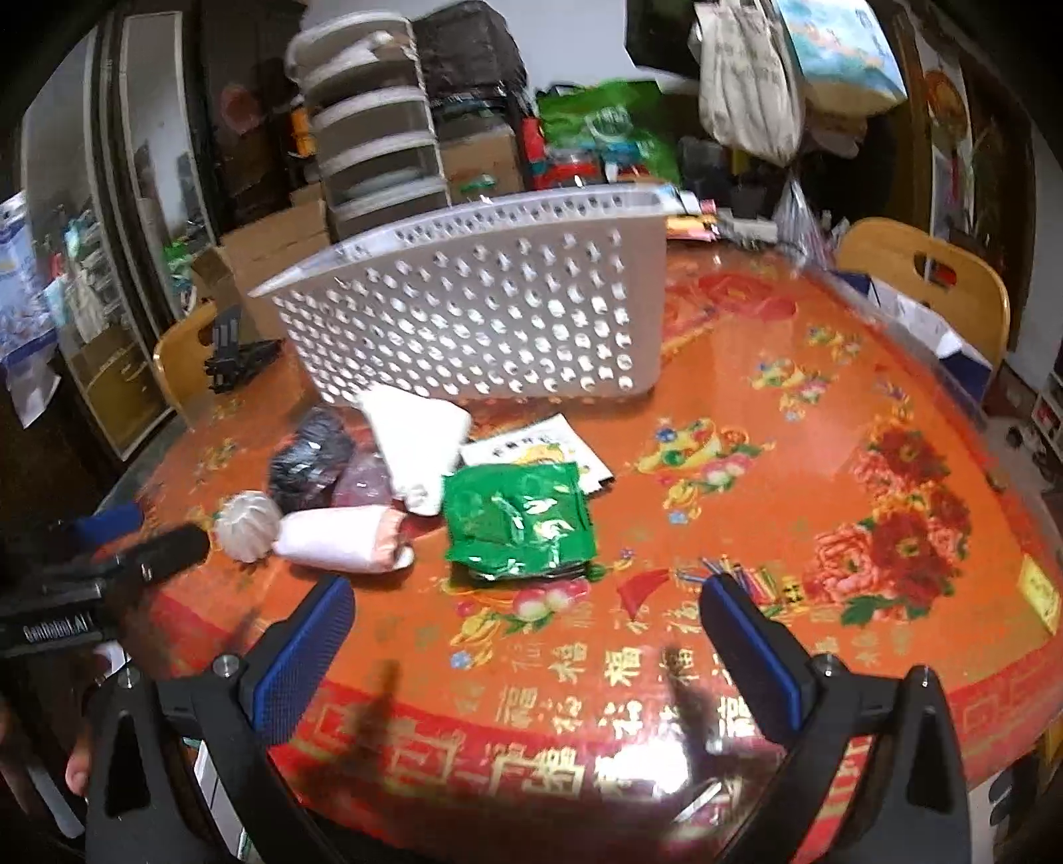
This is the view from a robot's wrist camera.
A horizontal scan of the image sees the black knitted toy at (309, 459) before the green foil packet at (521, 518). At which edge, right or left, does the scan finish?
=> Right.
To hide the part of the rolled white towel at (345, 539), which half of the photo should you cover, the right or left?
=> Left.
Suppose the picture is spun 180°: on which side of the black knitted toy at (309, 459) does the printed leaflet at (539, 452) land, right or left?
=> Left.
